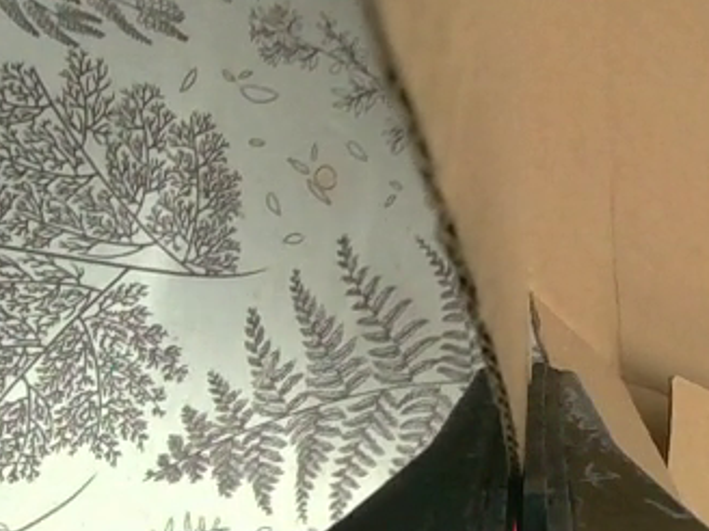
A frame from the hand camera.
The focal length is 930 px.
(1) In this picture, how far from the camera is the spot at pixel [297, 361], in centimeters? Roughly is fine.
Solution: 29
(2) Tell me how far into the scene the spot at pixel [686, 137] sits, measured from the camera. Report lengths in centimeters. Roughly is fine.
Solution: 30
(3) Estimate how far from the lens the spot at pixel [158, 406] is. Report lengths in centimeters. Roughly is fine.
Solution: 27
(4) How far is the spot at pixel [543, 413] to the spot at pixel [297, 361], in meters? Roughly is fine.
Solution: 0.18
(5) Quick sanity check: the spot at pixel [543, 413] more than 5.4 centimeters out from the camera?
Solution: yes
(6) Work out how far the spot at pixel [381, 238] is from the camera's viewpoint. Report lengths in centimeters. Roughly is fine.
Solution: 30
